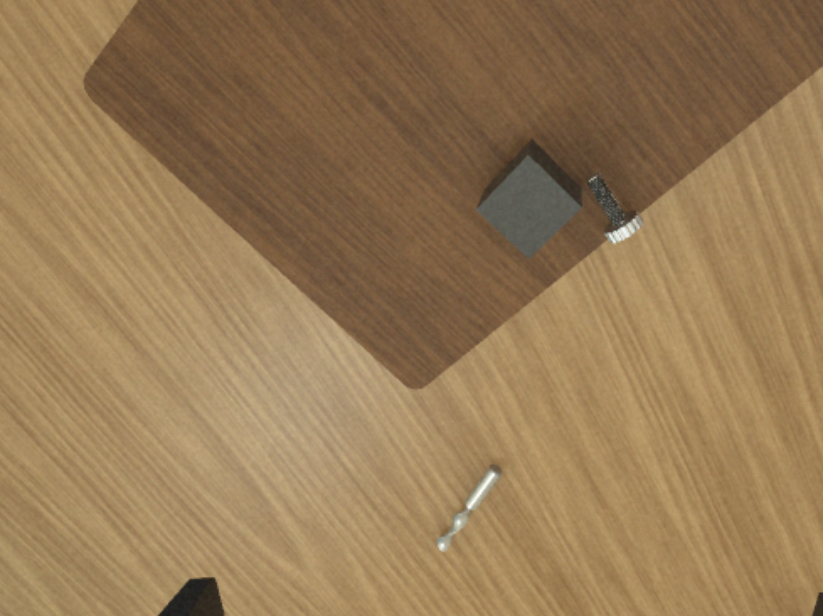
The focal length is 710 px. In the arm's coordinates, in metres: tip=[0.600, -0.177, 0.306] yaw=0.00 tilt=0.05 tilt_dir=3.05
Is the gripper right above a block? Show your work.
Block: pixel (530, 199)
Going straight down, the gripper lands at: (553, 159)
Offset right in the picture ≈ -0.012 m
Offset up in the picture ≈ -0.012 m
Picture right, in the arm's axes = (cos(yaw), sin(yaw)) = (cos(0.00), sin(0.00)) = (1.000, 0.000)
Picture up, in the arm's axes = (-sin(yaw), cos(yaw)) = (0.000, 1.000)
Move = offset right * picture right + offset up * picture up = -0.012 * (1.000, 0.000) + (-0.012) * (0.000, 1.000) = (-0.012, -0.012) m
Target = tip + move = (0.600, -0.177) + (-0.012, -0.012) = (0.588, -0.189) m
Length of the move = sqrt((-0.012)^2 + (-0.012)^2) = 0.017 m
Lined up (within 0.02 m)? 0.017 < 0.02, so yes
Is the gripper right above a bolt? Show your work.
Bolt: pixel (615, 211)
Going straight down, the gripper lands at: (553, 159)
Offset right in the picture ≈ 0.037 m
Offset up in the picture ≈ -0.026 m
Picture right, in the arm's axes = (cos(yaw), sin(yaw)) = (cos(0.00), sin(0.00)) = (1.000, 0.000)
Picture up, in the arm's axes = (-sin(yaw), cos(yaw)) = (0.000, 1.000)
Move = offset right * picture right + offset up * picture up = 0.037 * (1.000, 0.000) + (-0.026) * (0.000, 1.000) = (0.037, -0.026) m
Target = tip + move = (0.600, -0.177) + (0.037, -0.026) = (0.637, -0.203) m
Length of the move = sqrt(0.037^2 + (-0.026)^2) = 0.045 m
Lined up (within 0.02 m)? 0.045 >= 0.02, so no
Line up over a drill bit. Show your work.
Drill bit: pixel (470, 504)
Going straight down, the gripper lands at: (553, 159)
Offset right in the picture ≈ -0.054 m
Offset up in the picture ≈ -0.261 m
Picture right, in the arm's axes = (cos(yaw), sin(yaw)) = (cos(0.00), sin(0.00)) = (1.000, 0.000)
Picture up, in the arm's axes = (-sin(yaw), cos(yaw)) = (0.000, 1.000)
Move = offset right * picture right + offset up * picture up = -0.054 * (1.000, 0.000) + (-0.261) * (0.000, 1.000) = (-0.054, -0.261) m
Target = tip + move = (0.600, -0.177) + (-0.054, -0.261) = (0.546, -0.438) m
Length of the move = sqrt((-0.054)^2 + (-0.261)^2) = 0.267 m
Lined up before moving (within 0.02 m)? 0.267 >= 0.02, so no
